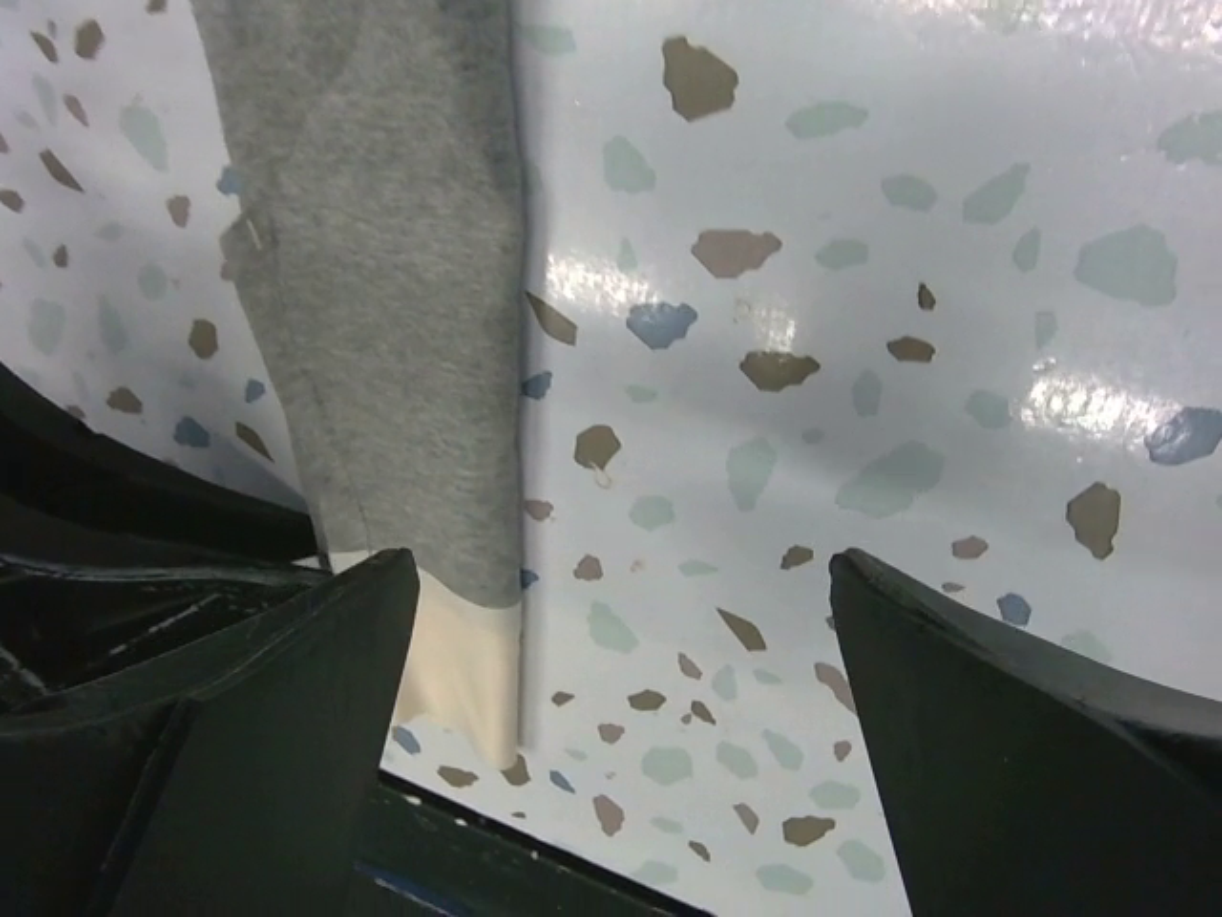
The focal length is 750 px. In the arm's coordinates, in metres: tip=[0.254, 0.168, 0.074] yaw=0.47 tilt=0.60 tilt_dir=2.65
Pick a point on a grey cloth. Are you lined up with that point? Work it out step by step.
Grey cloth: pixel (375, 239)
Where the gripper would land if lowered vertically: (706, 452)
Gap right in the picture ≈ -0.099 m
Gap up in the picture ≈ 0.053 m
Picture right, in the arm's axes = (cos(yaw), sin(yaw)) = (cos(0.47), sin(0.47)) = (0.892, 0.453)
Picture up, in the arm's axes = (-sin(yaw), cos(yaw)) = (-0.453, 0.892)
Move = gap right × picture right + gap up × picture up = -0.099 × (0.892, 0.453) + 0.053 × (-0.453, 0.892) = (-0.112, 0.002) m
Goal = tip + move = (0.254, 0.168) + (-0.112, 0.002) = (0.142, 0.170) m
Length of the move = √((-0.112)² + 0.002²) = 0.112 m
Lined up (within 0.02 m)? 0.112 ≥ 0.02, so no
